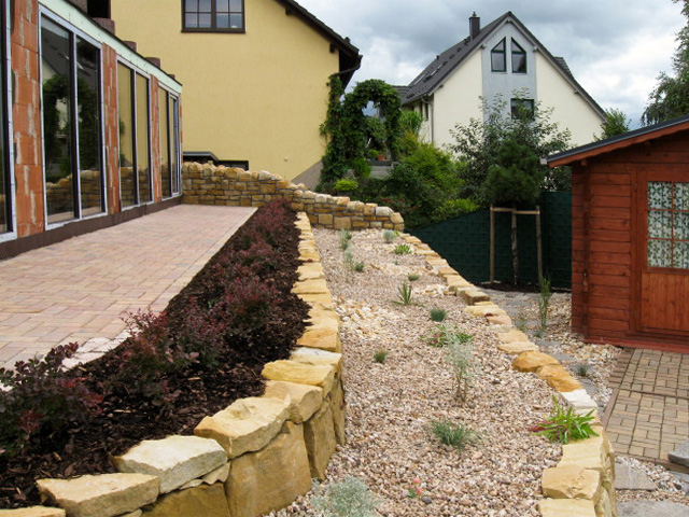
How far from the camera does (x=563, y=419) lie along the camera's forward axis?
13.4ft

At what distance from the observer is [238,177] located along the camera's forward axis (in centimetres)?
1536

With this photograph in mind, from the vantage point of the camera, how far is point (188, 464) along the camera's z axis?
253 centimetres

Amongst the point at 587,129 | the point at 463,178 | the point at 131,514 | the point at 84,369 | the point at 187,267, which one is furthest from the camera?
the point at 587,129

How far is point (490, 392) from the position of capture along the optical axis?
4785 millimetres

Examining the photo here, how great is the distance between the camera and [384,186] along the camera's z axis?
62.5ft

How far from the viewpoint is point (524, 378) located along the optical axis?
5039mm

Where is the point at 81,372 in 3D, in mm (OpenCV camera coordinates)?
(-1209, 522, 3422)

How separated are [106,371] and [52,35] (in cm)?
563

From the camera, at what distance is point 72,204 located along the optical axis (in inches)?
340

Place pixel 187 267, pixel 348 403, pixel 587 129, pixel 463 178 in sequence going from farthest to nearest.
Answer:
pixel 587 129 → pixel 463 178 → pixel 187 267 → pixel 348 403

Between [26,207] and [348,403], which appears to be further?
[26,207]

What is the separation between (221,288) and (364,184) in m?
14.3

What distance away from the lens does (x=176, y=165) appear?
15.2 meters

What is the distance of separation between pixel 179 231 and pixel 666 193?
6.35 meters

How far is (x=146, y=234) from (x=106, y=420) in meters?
6.62

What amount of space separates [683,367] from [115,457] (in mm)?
7984

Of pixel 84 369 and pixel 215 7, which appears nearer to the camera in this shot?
pixel 84 369

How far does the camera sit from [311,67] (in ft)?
66.6

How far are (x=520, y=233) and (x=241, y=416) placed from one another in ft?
42.5

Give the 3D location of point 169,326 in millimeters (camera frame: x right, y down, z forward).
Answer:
(-1027, 401, 4375)

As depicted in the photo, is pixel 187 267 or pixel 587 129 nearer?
pixel 187 267

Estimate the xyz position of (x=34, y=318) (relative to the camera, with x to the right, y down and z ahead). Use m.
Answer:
(-1.89, 0.36, 4.55)
